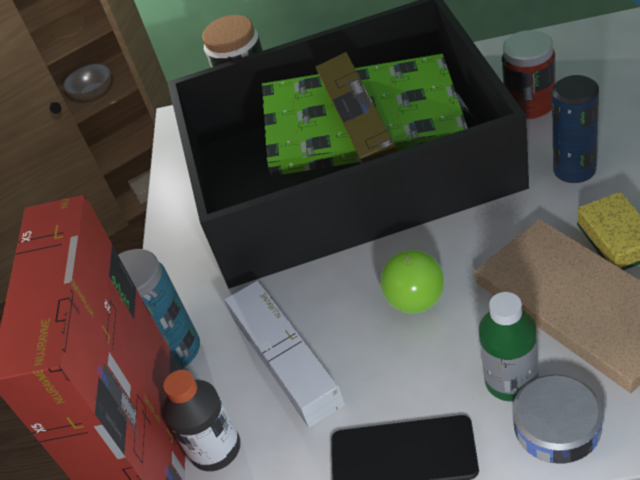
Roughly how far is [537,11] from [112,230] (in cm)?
133.7

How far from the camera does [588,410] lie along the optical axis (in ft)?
2.793

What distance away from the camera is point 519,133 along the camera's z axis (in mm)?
1047

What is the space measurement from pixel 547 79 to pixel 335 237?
0.354 meters

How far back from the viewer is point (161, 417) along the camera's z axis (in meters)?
0.893

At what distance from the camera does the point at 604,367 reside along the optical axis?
0.904 metres

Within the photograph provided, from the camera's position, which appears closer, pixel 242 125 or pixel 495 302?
pixel 495 302

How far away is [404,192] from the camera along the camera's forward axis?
3.496 ft

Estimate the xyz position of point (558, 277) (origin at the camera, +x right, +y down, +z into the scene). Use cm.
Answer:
(26.6, 4.2, 98.3)

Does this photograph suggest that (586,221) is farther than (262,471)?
Yes

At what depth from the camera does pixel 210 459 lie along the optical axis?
912 mm

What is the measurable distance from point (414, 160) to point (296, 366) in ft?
0.916

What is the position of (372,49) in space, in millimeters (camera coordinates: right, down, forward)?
(75, -273, 1264)

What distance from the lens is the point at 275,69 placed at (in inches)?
49.04

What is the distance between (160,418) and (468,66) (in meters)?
0.613

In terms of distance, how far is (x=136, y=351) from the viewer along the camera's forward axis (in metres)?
0.857

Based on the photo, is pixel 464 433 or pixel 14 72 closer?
pixel 464 433
